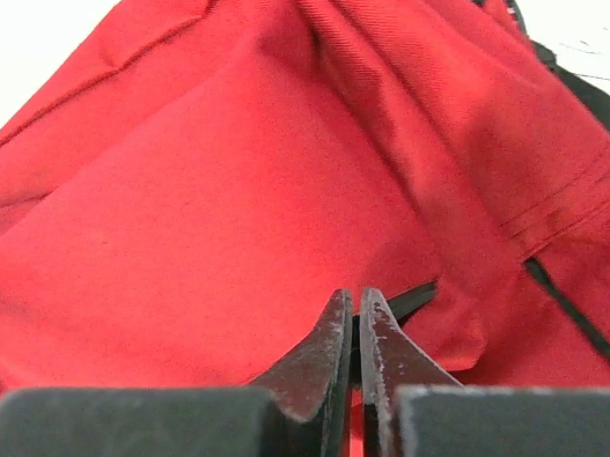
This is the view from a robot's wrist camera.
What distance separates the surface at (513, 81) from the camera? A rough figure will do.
19 centimeters
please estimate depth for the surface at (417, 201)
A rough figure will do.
20 centimeters
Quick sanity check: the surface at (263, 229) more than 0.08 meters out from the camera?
yes
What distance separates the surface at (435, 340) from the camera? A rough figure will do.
19 centimeters
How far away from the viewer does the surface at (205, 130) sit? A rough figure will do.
22 centimeters
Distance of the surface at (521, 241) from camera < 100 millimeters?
no
